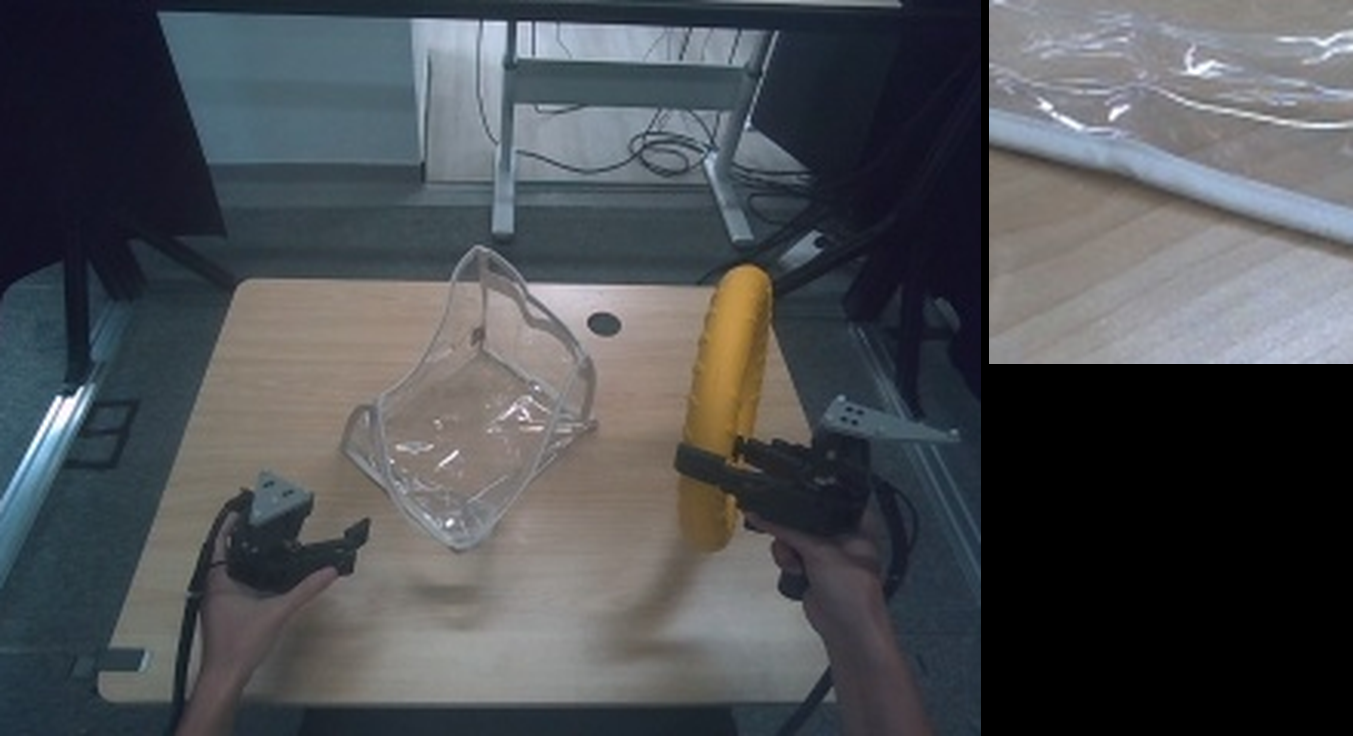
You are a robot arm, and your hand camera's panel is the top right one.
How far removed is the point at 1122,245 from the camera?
203 millimetres

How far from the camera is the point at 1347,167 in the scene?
0.230 m

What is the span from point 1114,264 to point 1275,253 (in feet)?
0.137

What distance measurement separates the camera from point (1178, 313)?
0.194 metres

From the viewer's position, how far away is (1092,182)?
0.214 meters

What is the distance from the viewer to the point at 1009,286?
190 millimetres

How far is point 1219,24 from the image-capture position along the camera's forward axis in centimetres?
25.7

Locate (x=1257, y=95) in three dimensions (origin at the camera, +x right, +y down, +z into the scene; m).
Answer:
(0.024, -0.024, 0.241)

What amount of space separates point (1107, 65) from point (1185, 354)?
0.091 metres

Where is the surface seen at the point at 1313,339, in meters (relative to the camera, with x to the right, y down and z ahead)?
(0.034, 0.038, 0.196)

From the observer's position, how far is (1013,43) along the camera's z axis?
237mm

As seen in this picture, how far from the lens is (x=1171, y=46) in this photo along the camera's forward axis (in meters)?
0.247

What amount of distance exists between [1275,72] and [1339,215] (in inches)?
2.10

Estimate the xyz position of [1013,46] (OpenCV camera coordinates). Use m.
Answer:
(-0.046, -0.038, 0.236)

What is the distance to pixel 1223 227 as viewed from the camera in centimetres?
21.2

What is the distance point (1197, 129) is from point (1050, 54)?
1.88 inches

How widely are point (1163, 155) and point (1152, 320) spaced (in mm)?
47
